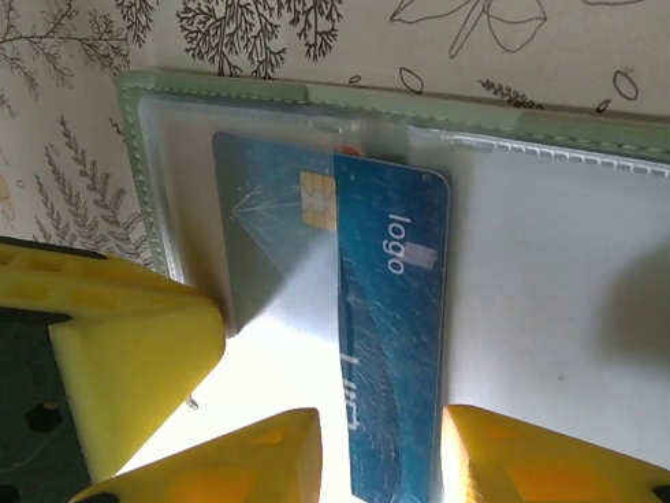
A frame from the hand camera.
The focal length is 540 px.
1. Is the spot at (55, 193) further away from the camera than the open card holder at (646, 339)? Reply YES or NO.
YES.
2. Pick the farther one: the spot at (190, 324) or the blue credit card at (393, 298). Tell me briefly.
The spot at (190, 324), it's more distant.
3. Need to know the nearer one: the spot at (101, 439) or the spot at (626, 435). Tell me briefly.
The spot at (626, 435) is closer.
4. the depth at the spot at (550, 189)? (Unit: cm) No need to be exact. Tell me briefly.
The spot at (550, 189) sits about 8 cm away.
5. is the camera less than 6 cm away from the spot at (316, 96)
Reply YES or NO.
NO.
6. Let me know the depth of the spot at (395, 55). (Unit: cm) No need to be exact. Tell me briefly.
Maybe 9 cm.
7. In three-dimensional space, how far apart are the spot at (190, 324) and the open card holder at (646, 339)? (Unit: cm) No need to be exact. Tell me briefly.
About 9 cm apart.
